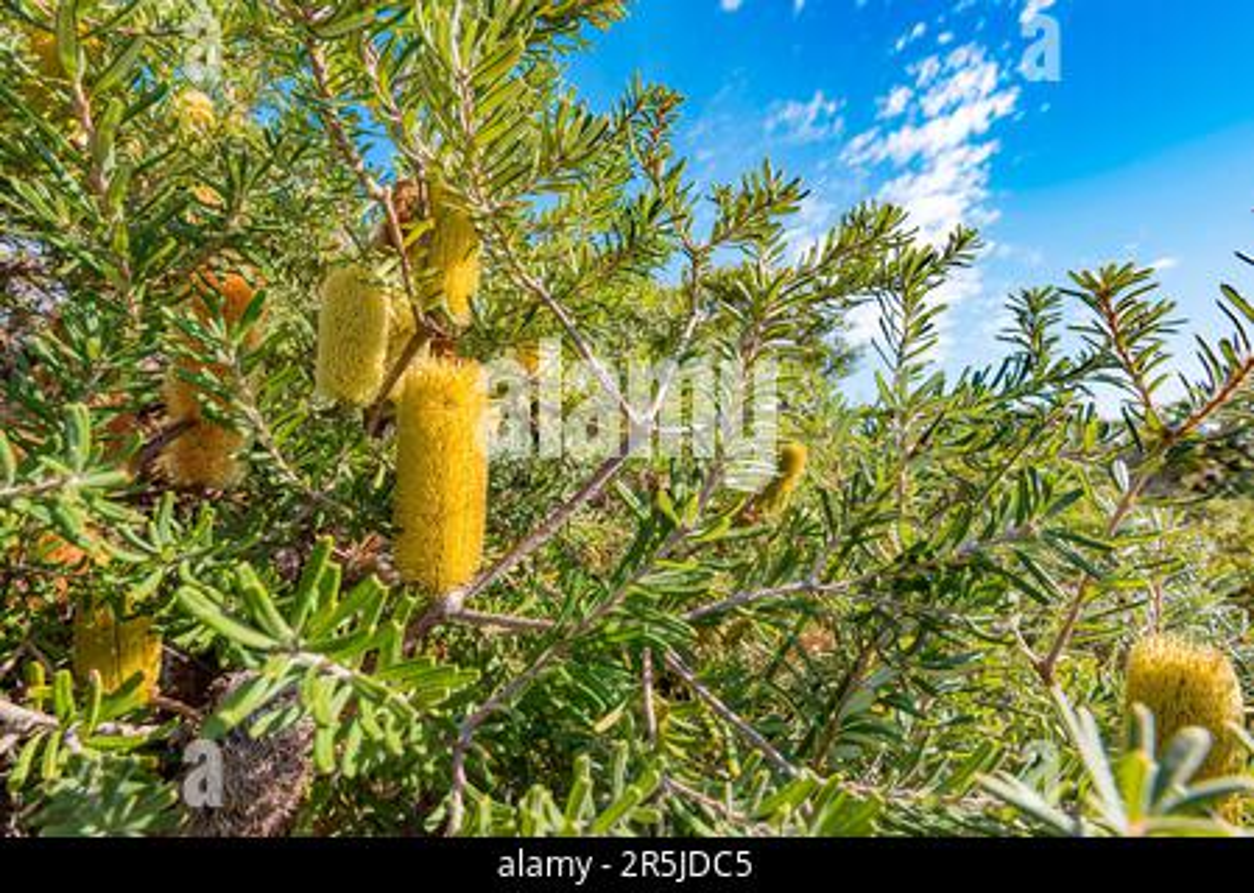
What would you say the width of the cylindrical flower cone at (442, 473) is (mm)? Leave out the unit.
52

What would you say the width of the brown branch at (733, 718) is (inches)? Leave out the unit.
0.3

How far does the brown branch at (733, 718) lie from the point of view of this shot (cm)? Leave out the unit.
49.4

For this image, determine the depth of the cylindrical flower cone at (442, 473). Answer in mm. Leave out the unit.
477

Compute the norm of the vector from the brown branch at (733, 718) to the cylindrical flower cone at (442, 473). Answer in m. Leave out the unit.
0.224

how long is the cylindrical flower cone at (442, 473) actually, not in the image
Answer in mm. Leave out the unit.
136

